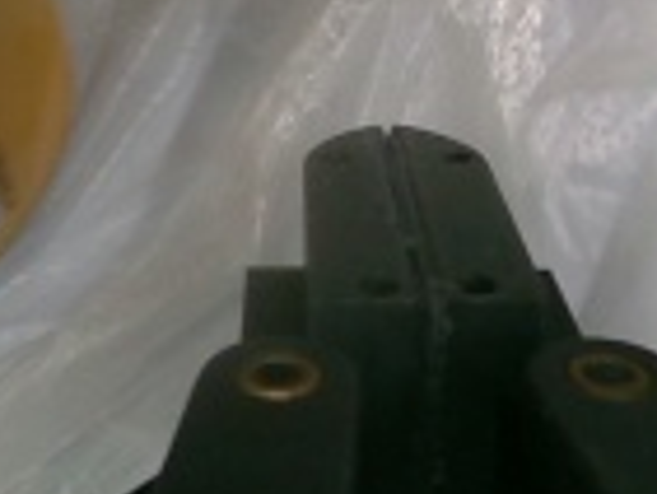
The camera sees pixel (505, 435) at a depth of 7.7 centimetres.
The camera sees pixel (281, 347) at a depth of 7.5 centimetres.
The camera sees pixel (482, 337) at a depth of 7.8 centimetres.
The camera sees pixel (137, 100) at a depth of 12.1 centimetres.
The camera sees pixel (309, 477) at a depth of 6.2 centimetres.
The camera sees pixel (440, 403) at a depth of 7.8 centimetres.
